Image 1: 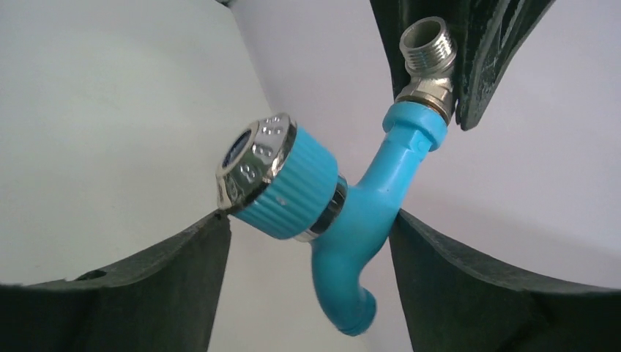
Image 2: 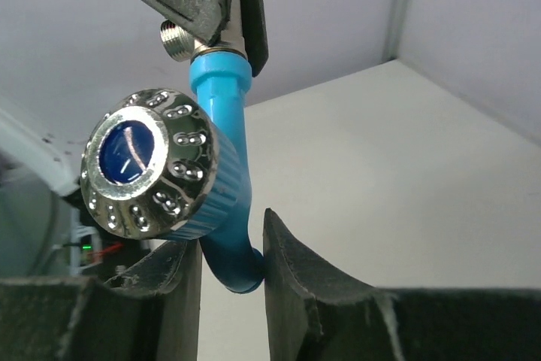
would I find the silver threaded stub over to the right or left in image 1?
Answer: right
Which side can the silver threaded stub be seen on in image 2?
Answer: left
